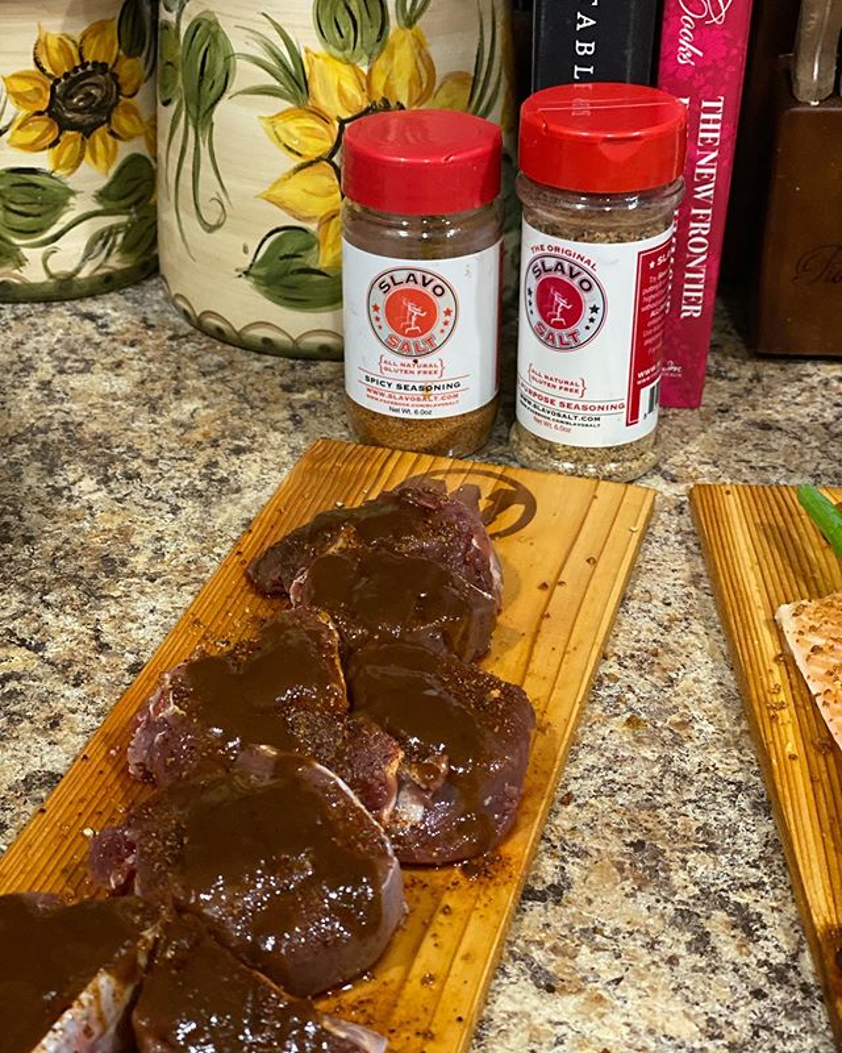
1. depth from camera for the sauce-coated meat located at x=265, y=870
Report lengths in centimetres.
Approx. 57.9 cm
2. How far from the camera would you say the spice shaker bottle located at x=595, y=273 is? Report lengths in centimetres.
Approx. 73.4 cm
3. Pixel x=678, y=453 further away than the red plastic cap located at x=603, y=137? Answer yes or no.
Yes
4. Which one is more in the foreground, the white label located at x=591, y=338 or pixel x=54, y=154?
The white label located at x=591, y=338
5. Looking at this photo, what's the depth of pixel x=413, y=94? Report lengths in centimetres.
Approx. 80.1 cm
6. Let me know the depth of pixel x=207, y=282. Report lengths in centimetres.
Approx. 85.9 cm
